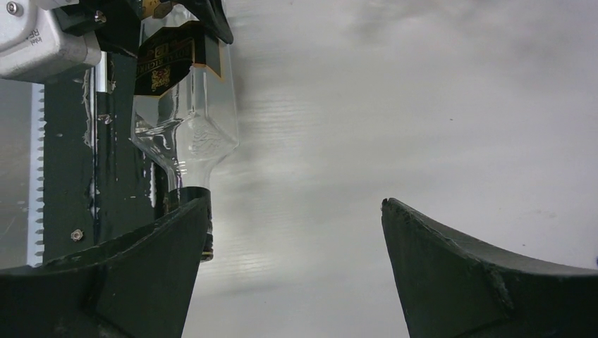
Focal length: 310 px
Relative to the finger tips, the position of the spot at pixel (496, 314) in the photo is lower.
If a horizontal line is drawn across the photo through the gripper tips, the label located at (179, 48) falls above it.
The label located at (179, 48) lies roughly 161 millimetres from the fingertips.
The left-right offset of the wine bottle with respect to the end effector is 79 millimetres to the left.
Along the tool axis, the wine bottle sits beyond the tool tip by 75 millimetres.
